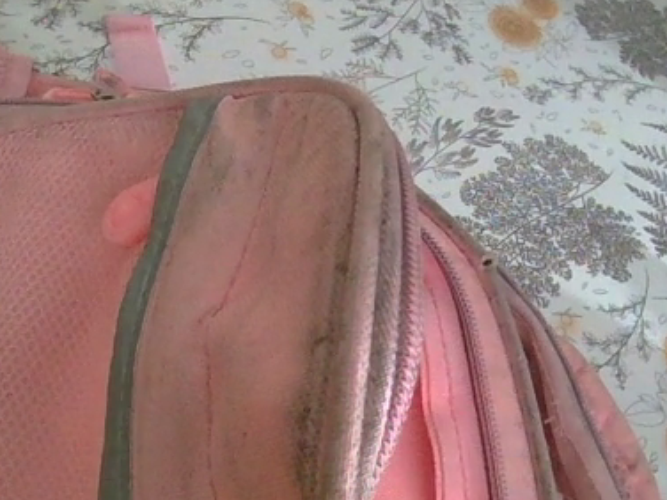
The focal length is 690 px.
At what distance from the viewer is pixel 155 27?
1.318ft

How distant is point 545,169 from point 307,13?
175 millimetres

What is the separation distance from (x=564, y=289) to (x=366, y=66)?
178mm

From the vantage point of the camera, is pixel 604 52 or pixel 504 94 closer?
pixel 504 94

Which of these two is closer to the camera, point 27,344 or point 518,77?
point 27,344

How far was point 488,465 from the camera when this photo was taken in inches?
7.75

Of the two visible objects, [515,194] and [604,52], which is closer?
[515,194]

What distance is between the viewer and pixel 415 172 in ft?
1.290

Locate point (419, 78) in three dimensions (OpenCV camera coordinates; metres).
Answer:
(0.053, -0.104, 0.439)

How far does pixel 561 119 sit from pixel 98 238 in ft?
1.064

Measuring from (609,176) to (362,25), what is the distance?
181 mm

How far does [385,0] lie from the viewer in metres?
0.473

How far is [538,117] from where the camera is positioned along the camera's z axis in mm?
449

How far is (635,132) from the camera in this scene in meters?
0.468

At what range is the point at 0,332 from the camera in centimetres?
21.7

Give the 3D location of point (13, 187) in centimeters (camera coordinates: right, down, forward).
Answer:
(-11.2, -2.2, 24.3)

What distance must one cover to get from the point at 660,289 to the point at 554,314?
0.078 meters

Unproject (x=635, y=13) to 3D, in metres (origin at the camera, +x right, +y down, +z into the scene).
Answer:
(0.233, -0.181, 0.551)

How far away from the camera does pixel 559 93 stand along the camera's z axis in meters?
0.469

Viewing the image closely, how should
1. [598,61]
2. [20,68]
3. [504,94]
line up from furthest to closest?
[598,61] > [504,94] > [20,68]

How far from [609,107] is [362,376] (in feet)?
1.414

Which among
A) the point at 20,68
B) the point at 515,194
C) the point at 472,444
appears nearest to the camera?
the point at 472,444

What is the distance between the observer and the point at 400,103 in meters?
0.421
